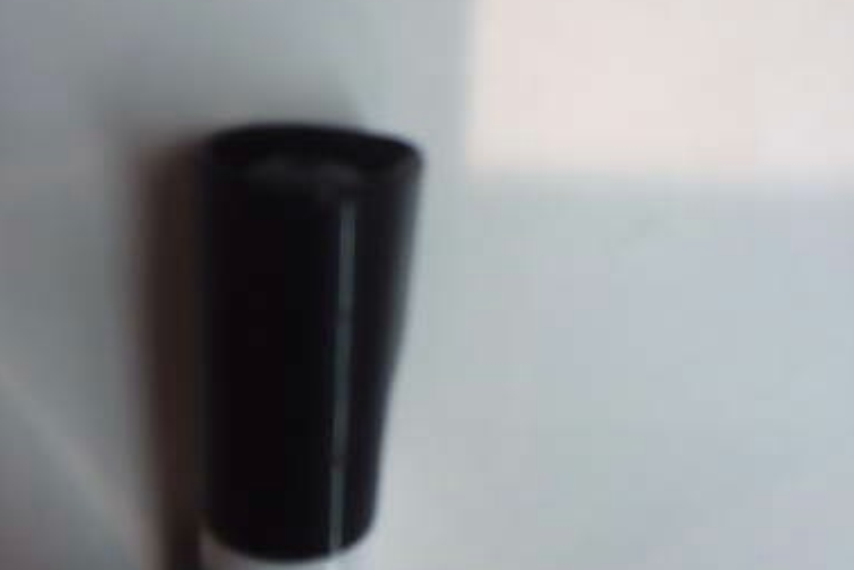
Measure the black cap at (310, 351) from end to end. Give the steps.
Real span ≈ 3.3 cm
Endpoints: (310, 127), (310, 555)
Span in the image = 555 − 127 = 428 px
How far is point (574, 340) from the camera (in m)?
0.092
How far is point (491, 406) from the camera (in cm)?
9.3
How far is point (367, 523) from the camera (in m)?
0.084
